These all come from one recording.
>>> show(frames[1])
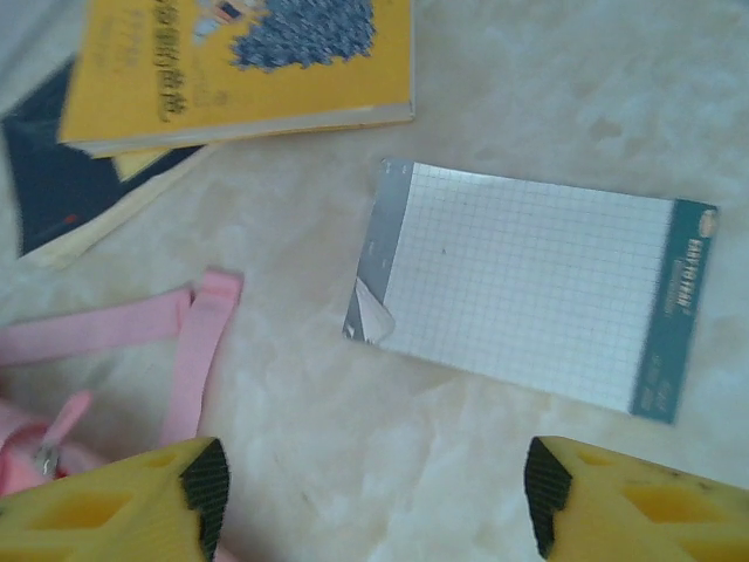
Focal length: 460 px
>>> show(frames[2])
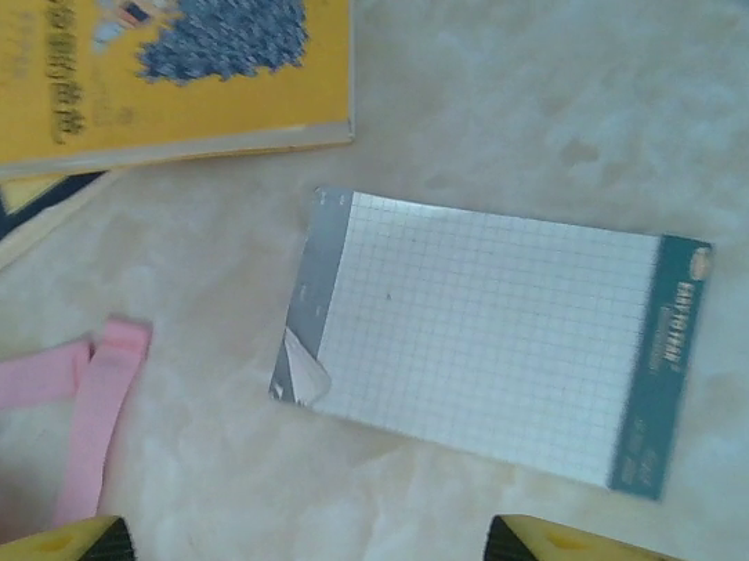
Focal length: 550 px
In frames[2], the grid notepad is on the right.
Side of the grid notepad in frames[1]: right.
